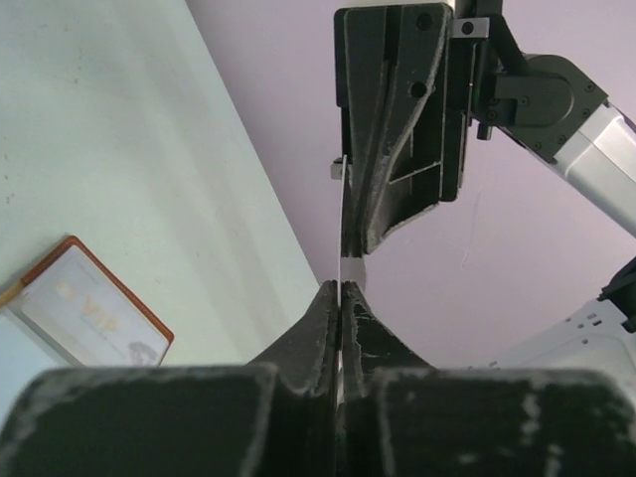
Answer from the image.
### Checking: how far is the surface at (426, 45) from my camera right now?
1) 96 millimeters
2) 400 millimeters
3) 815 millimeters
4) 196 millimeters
4

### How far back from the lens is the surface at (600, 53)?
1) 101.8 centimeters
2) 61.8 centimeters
2

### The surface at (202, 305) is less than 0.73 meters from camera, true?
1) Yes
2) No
1

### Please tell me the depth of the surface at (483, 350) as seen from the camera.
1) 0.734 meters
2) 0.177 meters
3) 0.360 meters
1

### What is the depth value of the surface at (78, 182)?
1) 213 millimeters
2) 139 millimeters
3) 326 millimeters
3

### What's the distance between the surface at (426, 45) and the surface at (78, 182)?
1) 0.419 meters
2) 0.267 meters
2

